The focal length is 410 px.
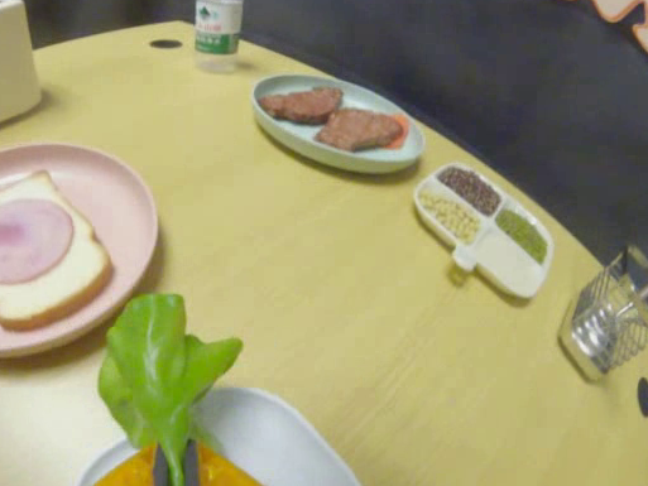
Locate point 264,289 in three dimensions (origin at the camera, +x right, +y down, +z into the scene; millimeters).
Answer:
(-43, 39, 300)

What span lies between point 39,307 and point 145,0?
3.060 feet

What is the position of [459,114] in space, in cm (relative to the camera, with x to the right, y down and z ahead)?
(24.2, -24.6, 64.4)

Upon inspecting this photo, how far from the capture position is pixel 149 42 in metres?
0.604

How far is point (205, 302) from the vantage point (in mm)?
275

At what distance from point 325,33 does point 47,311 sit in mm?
723

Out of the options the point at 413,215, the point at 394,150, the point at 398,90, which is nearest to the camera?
the point at 413,215

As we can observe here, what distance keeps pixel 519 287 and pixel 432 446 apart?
0.652 ft

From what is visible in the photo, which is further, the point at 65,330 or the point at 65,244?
the point at 65,244

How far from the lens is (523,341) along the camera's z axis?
1.137ft

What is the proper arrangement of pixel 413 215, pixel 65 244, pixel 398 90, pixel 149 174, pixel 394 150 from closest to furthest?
1. pixel 65 244
2. pixel 149 174
3. pixel 413 215
4. pixel 394 150
5. pixel 398 90

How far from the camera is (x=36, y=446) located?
15.8cm

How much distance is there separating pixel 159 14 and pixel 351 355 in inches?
36.67

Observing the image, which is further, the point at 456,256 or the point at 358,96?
the point at 358,96

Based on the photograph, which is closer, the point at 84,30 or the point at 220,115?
the point at 220,115

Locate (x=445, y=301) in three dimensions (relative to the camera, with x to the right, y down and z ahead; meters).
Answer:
(0.108, 0.053, 0.348)

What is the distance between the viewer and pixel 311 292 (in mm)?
312

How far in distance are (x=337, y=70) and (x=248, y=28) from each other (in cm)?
22.0

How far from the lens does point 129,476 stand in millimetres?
96

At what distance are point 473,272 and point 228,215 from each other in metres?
0.236

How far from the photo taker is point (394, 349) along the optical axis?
0.299 metres

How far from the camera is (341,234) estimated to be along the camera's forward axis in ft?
1.204

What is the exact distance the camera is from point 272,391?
9.54 inches
